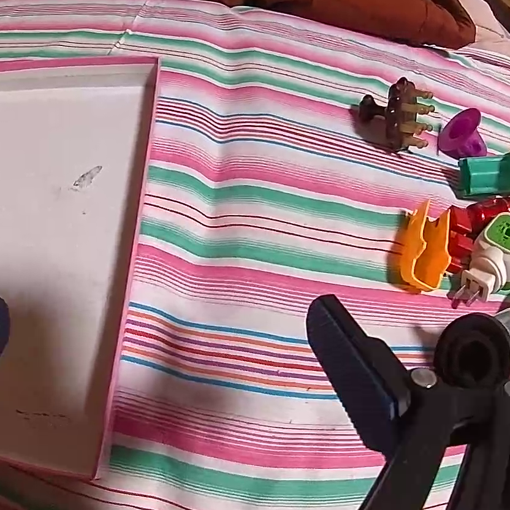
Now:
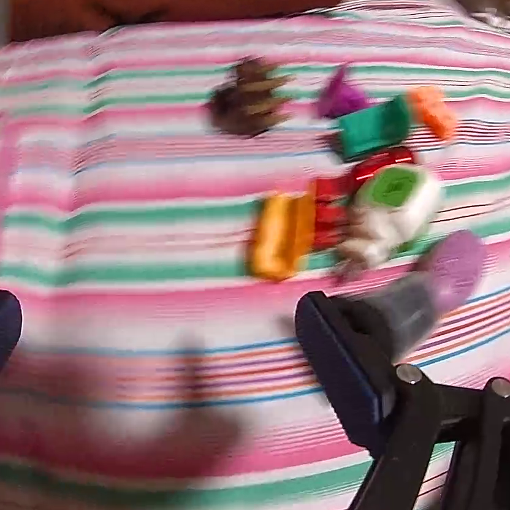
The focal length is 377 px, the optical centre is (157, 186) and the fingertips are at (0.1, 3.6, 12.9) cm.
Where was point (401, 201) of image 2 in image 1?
out of view
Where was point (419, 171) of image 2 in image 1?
out of view
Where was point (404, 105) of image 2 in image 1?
out of view
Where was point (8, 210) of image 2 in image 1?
[153, 163]
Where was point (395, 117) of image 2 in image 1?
out of view
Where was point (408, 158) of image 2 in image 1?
out of view
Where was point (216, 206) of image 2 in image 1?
[362, 210]
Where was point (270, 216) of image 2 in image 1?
[413, 232]
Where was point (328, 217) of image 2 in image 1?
[460, 245]
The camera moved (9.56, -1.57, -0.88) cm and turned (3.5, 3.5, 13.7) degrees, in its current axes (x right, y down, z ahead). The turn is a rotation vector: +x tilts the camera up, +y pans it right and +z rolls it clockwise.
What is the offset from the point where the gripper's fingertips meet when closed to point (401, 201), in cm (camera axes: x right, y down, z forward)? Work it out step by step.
Match in image 1: out of view, so can't triangulate
Depth ≈ 19.4 cm
Right of the camera ≈ 14.8 cm
Down from the camera ≈ 0.9 cm
Offset = (right, down, depth) - fingertips = (14.8, 0.9, 19.4) - (0.1, 3.6, 12.9) = (14.7, -2.7, 6.5) cm
Would closing now pinch that exact spot? no
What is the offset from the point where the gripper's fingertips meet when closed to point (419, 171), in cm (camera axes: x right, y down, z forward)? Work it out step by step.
Match in image 1: out of view, so can't triangulate
Depth ≈ 20.0 cm
Right of the camera ≈ 16.9 cm
Down from the camera ≈ -1.0 cm
Offset = (right, down, depth) - fingertips = (16.9, -1.0, 20.0) - (0.1, 3.6, 12.9) = (16.8, -4.6, 7.1) cm
Would closing now pinch that exact spot? no
